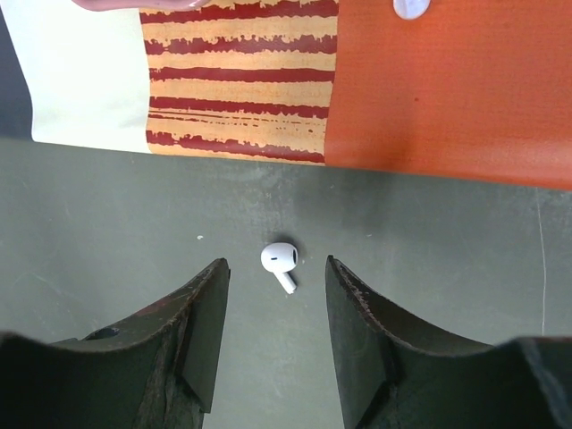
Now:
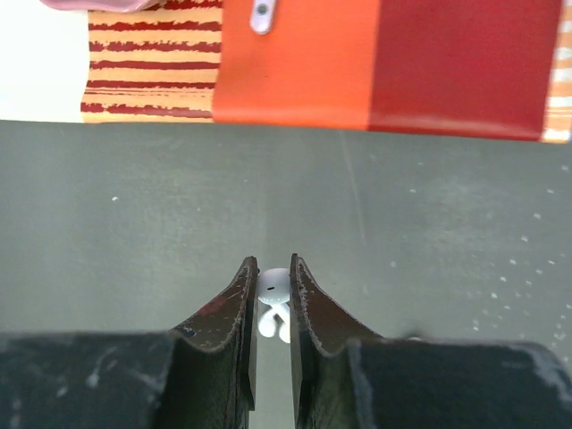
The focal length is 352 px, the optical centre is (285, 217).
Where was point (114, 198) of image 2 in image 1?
[200, 237]
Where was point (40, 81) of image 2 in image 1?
[96, 97]
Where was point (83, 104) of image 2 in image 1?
[149, 132]
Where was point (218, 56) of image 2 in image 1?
[335, 59]
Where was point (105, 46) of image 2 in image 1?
[166, 47]
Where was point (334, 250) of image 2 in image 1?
[490, 332]
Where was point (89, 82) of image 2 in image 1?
[152, 100]
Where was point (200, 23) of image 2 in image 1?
[303, 4]
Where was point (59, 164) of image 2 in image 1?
[133, 194]
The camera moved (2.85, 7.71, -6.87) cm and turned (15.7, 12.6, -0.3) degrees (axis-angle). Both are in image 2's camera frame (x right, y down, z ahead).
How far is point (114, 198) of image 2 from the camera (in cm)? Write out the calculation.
Match in image 1: (200, 237)
Lens distortion: small
Without the rotation = (200, 237) rotated by (-15.7, -12.6, 0.3) degrees = (103, 344)
Shift in y = 344 - 198 = 146 px
Pixels from centre = 344 - 217 = 127 px
Depth = (focal length * move down - pixels from centre * move ahead) / shift = (352 * 7.71 - 127 * (-6.87)) / 146 = (2713.92 - (-872.49)) / 146 = 3586.41 / 146 = 24.6 cm
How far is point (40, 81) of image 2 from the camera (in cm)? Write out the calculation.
Match in image 1: (96, 97)
Lens distortion: small
Without the rotation = (96, 97) rotated by (-15.7, -12.6, 0.3) degrees = (-3, 187)
Shift in y = 187 - 81 = 106 px
Pixels from centre = 187 - 217 = -30 px
Depth = (focal length * move down - pixels from centre * move ahead) / shift = (352 * 7.71 - (-30) * (-6.87)) / 106 = (2713.92 - 206.1) / 106 = 2507.82 / 106 = 23.7 cm
